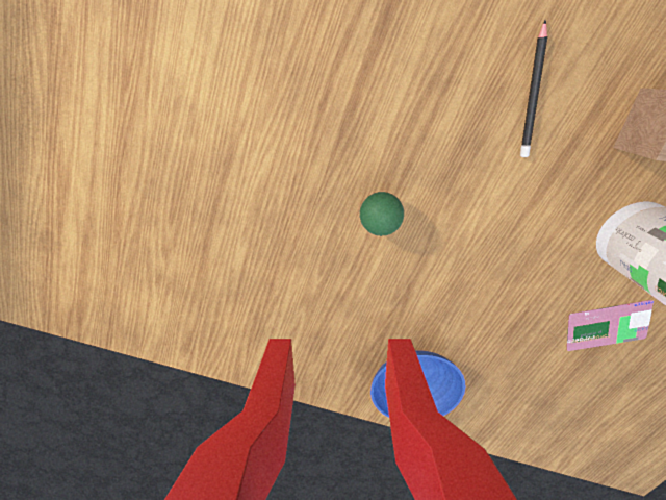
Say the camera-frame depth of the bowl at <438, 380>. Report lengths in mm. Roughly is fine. 435
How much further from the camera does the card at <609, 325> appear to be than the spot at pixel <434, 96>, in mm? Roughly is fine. 102
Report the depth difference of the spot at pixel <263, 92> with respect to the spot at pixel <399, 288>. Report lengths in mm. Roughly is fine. -84
